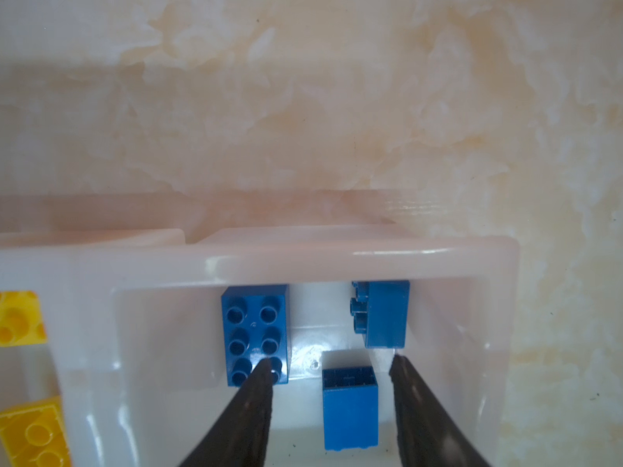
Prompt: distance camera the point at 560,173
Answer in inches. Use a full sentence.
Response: Along the camera's viewing axis, the point at 560,173 is 5.5 inches out.

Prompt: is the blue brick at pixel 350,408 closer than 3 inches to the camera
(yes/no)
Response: No.

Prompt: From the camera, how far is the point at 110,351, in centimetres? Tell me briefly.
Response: The point at 110,351 is at a depth of 7.7 centimetres.

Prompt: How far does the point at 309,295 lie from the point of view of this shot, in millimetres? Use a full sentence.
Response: Relative to the camera, the point at 309,295 sits at a depth of 155 millimetres.

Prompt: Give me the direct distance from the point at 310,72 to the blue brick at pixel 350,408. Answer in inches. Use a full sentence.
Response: The 3D distance between the point at 310,72 and the blue brick at pixel 350,408 comes to 6.8 inches.

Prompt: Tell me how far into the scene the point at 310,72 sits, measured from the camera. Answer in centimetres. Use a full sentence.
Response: From the viewpoint of this photo, the point at 310,72 is 13.4 centimetres away.

